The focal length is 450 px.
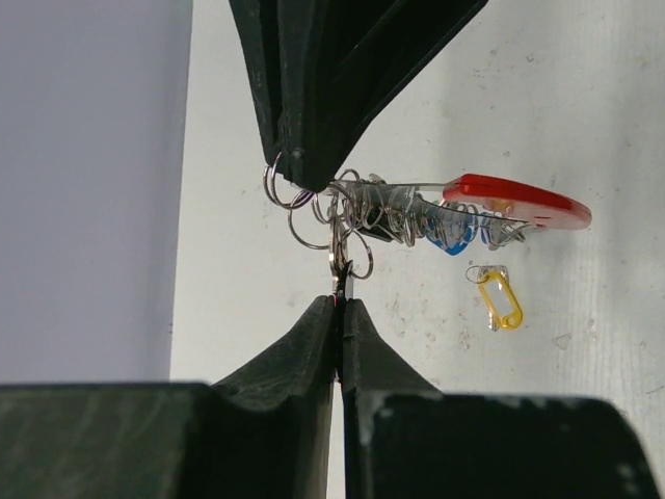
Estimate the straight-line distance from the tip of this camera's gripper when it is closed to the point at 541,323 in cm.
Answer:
24.7

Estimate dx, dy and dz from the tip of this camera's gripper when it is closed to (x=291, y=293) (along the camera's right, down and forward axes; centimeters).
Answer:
(-5.0, 3.3, 37.6)

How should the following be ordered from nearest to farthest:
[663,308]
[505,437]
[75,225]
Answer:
[505,437]
[663,308]
[75,225]

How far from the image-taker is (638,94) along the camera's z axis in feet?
0.990

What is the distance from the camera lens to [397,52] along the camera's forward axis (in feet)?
0.418

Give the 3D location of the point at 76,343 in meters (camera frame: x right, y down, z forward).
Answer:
(-0.353, 0.130, 0.636)

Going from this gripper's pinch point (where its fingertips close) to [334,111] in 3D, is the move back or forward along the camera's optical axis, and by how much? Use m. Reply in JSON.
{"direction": "back", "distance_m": 0.027}

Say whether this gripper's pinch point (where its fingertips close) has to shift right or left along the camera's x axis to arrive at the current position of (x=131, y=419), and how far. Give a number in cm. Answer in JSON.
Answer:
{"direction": "left", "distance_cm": 1.8}

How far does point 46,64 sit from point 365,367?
696mm

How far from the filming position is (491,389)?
0.358 meters

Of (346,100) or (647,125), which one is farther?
(647,125)

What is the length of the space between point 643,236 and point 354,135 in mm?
262

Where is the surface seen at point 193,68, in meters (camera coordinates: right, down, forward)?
(-0.213, -0.280, 0.709)

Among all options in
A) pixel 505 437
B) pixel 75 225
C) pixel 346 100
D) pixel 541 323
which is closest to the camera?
pixel 505 437

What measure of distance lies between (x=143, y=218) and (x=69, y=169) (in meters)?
0.122

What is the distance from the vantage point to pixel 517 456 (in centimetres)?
2.9

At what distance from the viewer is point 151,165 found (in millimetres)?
719

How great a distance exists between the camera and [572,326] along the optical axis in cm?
32.0

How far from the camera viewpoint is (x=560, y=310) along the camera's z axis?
327 millimetres

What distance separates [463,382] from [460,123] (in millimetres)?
225

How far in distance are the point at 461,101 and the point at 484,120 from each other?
0.100 feet

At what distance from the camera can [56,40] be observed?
615 mm

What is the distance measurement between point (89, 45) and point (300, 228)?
1.381 feet

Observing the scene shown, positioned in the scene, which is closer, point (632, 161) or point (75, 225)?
point (632, 161)

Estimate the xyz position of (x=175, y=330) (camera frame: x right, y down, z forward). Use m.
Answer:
(-0.239, 0.123, 0.698)

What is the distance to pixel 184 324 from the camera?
2.232 feet

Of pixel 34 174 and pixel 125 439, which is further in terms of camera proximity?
pixel 34 174
